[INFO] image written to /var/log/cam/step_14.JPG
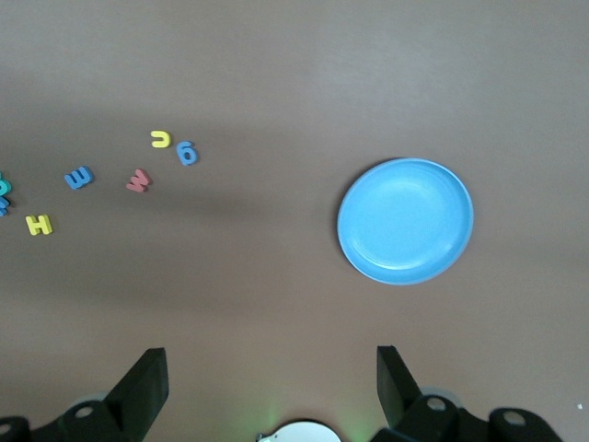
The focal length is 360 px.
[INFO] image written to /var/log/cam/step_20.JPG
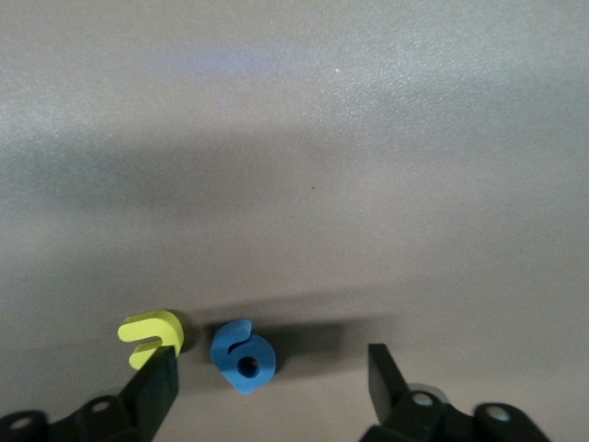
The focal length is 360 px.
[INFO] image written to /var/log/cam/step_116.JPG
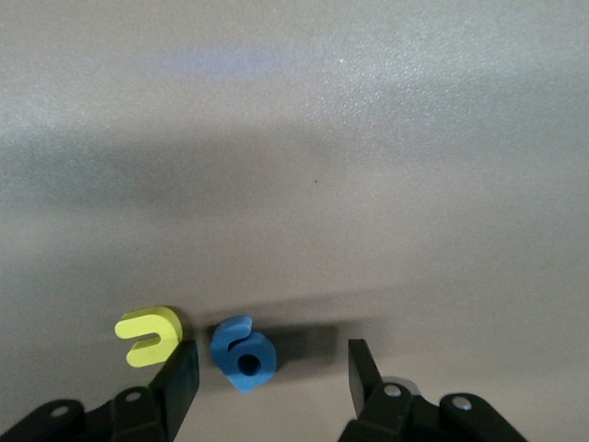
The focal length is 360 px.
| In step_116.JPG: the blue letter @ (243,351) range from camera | 0.15 m |
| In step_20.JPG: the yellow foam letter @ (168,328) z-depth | 0.15 m |
